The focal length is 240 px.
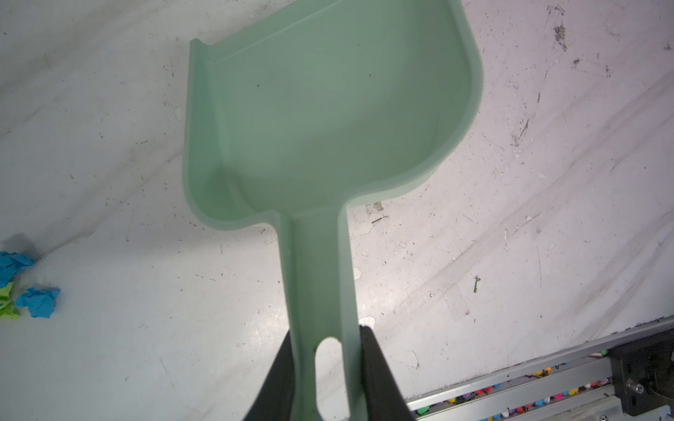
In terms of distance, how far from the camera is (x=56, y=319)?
19.5cm

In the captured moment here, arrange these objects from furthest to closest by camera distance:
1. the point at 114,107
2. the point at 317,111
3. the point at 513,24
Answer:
1. the point at 513,24
2. the point at 114,107
3. the point at 317,111

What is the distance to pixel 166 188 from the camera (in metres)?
0.21

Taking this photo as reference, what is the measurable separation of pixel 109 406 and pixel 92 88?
252mm

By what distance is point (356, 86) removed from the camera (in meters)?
0.13

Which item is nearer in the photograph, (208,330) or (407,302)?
(208,330)

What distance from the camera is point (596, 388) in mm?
274

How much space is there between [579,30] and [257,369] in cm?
48.3

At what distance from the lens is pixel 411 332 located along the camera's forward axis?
23.7 centimetres

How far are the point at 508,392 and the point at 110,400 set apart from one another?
385mm

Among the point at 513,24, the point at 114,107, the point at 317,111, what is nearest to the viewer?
the point at 317,111

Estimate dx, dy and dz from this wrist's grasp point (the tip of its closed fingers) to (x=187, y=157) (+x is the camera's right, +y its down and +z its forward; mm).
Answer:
(-77, -76, 34)

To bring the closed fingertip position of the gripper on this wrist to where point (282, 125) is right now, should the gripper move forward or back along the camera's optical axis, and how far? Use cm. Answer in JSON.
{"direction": "forward", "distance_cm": 4.6}

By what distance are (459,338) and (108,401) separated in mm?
325

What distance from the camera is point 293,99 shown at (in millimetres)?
139

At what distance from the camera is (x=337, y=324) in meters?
0.08

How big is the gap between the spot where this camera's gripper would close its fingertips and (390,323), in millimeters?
163

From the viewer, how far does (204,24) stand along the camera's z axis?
0.693 ft

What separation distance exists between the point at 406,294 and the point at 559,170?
0.22 meters

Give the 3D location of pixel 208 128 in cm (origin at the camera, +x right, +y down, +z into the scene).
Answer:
(-7.4, -4.5, 14.4)

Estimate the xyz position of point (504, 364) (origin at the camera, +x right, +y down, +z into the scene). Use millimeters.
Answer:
(185, 156, 252)

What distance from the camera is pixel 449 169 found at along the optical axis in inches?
9.66

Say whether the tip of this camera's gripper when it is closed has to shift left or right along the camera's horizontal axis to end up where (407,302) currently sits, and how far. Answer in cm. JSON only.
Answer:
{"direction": "right", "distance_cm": 7.7}

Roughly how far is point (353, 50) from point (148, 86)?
18.7cm

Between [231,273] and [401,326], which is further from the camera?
[401,326]

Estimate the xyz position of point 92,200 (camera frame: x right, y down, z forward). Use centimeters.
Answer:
(-20.1, -0.5, 19.9)

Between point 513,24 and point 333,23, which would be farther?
point 513,24
